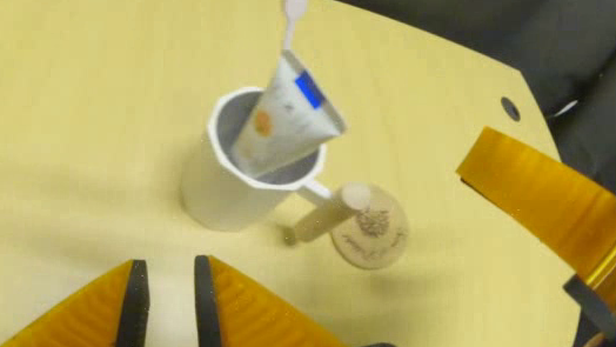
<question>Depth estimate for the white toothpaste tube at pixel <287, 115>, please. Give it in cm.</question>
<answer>The white toothpaste tube at pixel <287, 115> lies at roughly 20.2 cm from the camera.</answer>
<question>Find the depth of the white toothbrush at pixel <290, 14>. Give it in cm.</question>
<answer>From where the picture was taken, the white toothbrush at pixel <290, 14> is about 23.0 cm away.</answer>
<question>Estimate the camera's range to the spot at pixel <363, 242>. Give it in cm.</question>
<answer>In camera coordinates, the spot at pixel <363, 242> has a depth of 39.9 cm.</answer>
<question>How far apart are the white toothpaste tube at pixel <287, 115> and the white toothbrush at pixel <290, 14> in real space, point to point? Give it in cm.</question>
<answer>The straight-line distance between the white toothpaste tube at pixel <287, 115> and the white toothbrush at pixel <290, 14> is 8.8 cm.</answer>
